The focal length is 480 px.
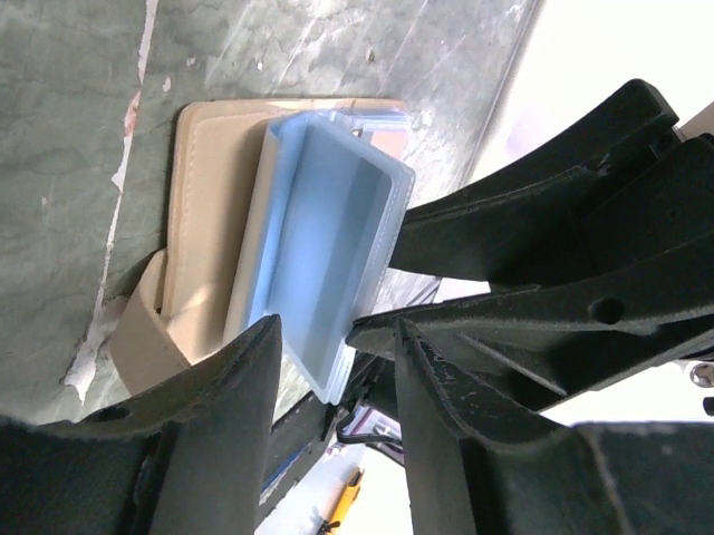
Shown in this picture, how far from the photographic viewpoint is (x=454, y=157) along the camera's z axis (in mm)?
460

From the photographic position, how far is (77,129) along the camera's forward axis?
100mm

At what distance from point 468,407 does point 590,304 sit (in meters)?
0.081

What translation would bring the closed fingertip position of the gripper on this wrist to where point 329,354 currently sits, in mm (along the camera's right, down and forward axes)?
(-3, 12, 16)

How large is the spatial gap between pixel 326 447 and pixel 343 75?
402 mm

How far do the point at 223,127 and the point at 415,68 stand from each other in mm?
158

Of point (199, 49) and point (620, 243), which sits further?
point (620, 243)

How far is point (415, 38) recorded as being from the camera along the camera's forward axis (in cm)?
24.3

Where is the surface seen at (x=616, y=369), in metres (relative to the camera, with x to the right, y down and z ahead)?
(0.085, 0.033, 0.157)

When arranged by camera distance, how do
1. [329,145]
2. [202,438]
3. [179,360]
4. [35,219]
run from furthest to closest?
1. [329,145]
2. [179,360]
3. [35,219]
4. [202,438]

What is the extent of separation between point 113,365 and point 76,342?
0.065 ft

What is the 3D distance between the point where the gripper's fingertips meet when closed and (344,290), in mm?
14

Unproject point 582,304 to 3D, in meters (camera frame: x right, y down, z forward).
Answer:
(0.067, 0.011, 0.142)

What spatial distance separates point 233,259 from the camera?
17.0 cm

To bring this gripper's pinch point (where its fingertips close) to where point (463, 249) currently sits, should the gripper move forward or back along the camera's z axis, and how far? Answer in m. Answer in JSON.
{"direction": "forward", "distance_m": 0.042}

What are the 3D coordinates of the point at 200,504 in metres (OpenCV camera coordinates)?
(-0.022, 0.034, 0.068)

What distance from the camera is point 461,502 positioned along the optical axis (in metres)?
0.056

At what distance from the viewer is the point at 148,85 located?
11.1cm

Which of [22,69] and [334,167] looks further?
[334,167]

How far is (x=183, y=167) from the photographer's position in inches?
5.14

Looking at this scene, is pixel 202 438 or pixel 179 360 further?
pixel 179 360

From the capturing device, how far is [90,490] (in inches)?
1.82

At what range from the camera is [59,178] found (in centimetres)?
10.1

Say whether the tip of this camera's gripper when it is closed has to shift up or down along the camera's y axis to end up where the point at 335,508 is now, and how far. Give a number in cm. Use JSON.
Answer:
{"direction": "down", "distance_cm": 40.8}

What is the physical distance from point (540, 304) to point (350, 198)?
6.7 cm

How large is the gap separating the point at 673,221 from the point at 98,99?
6.61 inches

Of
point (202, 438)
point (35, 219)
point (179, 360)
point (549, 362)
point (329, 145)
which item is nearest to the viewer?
point (202, 438)
